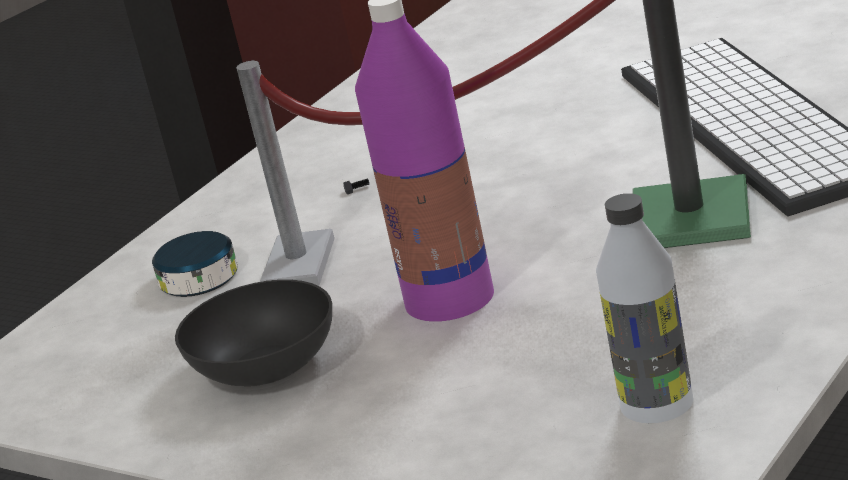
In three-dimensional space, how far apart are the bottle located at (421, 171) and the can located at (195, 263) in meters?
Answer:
0.32
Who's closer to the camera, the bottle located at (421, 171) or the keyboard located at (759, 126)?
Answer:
bottle
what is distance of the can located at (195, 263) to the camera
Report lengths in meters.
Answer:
1.97
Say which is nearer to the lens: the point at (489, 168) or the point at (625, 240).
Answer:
point at (625, 240)
